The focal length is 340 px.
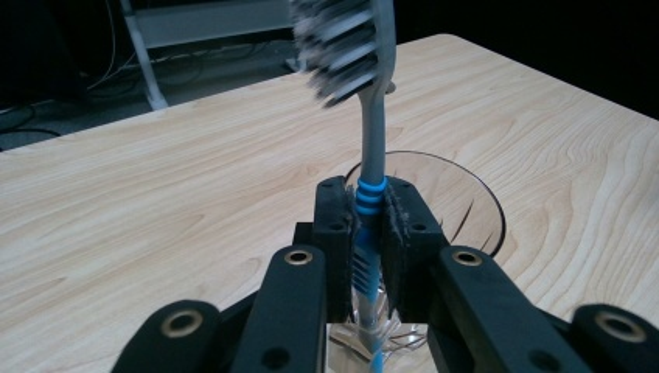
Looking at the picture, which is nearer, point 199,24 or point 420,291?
point 420,291

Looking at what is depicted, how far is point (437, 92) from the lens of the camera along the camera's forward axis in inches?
17.66

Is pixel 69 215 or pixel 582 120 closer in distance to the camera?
pixel 69 215

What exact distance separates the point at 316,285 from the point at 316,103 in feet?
1.199

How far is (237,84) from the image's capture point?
5.644ft

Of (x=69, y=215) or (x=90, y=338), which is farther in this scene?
(x=69, y=215)

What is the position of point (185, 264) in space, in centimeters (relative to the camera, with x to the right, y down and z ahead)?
(-10.3, 5.6, 24.1)

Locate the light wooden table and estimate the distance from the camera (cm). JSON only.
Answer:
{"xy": [156, 193], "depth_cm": 28.8}

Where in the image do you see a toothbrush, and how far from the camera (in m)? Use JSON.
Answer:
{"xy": [372, 156], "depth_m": 0.089}

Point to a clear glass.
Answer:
[457, 193]

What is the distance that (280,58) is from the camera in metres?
1.976

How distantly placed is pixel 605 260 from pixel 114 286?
36.6cm

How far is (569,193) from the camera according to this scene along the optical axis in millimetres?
320

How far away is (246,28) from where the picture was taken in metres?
1.585

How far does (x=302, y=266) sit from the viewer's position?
0.070 metres

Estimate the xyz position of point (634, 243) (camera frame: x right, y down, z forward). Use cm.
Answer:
(25.5, 4.7, 27.9)

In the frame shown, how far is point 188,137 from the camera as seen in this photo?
345mm

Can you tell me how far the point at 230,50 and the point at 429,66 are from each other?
5.849 ft

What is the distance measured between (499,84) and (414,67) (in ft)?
0.401

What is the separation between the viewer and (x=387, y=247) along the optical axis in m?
0.089
